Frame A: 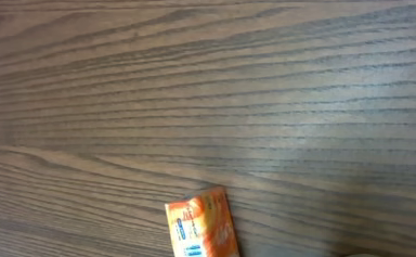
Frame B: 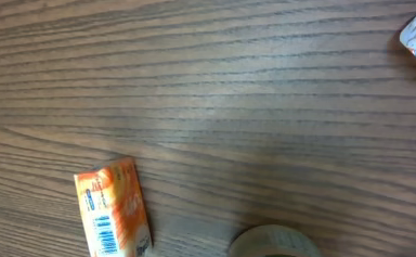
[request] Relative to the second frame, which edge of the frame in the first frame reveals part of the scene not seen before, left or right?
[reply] left
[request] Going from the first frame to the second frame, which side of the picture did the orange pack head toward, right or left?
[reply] left
